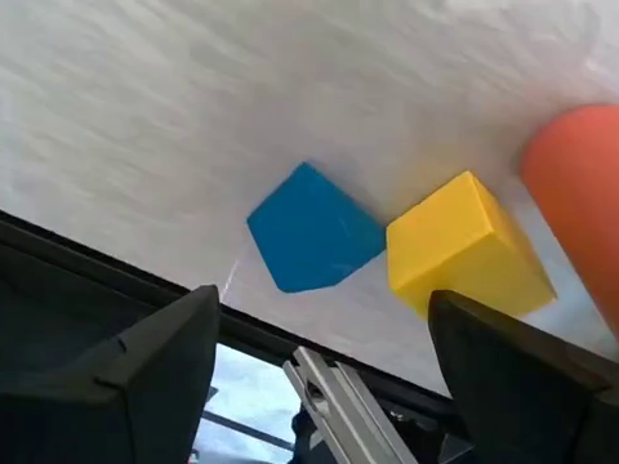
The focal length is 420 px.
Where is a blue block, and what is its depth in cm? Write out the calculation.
Position in the image: (312, 231)
Endpoints: (269, 194), (350, 275)
Size in the image = √((350 − 269)² + (275 − 194)²) = 115 px
Physical size ≈ 3.4 cm
Distance from the camera = focal length × physical size ÷ size in the image = 420 × 3.4 ÷ 115 = 12.4 cm
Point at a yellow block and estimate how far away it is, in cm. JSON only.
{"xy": [468, 246], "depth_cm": 9.1}
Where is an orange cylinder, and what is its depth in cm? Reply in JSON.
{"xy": [617, 213], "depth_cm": 7.8}
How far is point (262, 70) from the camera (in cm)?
10.9
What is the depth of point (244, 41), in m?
0.105
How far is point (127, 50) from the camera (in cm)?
11.1
